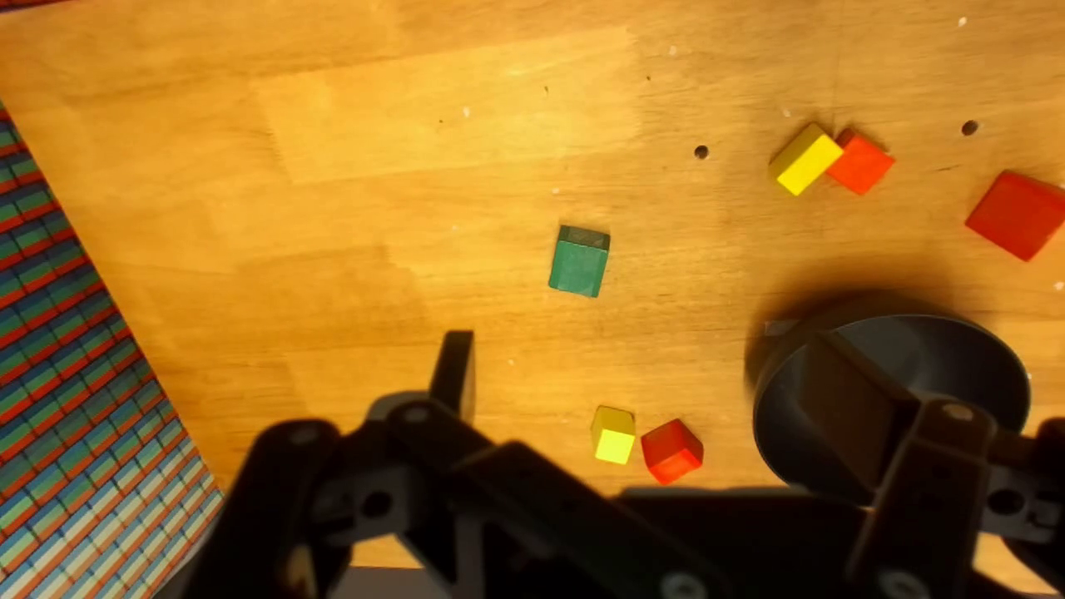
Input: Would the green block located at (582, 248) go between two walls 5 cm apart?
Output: Yes
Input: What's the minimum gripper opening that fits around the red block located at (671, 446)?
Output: Best guess: 4.7 cm.
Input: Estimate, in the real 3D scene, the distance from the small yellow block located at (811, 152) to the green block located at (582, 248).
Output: ~15.5 cm
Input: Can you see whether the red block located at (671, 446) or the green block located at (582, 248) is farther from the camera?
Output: The red block is the farther one.
